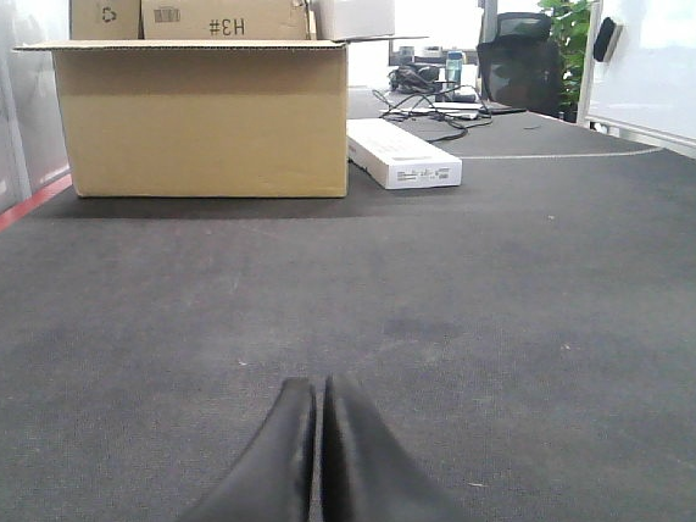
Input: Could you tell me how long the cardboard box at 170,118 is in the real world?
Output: About 44.1 cm.
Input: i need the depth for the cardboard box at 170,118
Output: About 94.5 cm.
